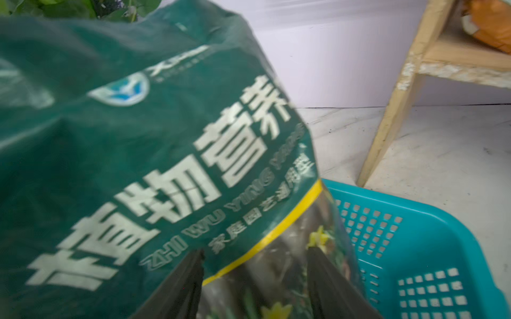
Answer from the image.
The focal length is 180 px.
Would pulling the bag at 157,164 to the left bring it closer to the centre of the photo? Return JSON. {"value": "no"}
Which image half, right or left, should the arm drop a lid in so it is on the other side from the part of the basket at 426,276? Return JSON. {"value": "left"}
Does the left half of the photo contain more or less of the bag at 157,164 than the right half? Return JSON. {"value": "more"}
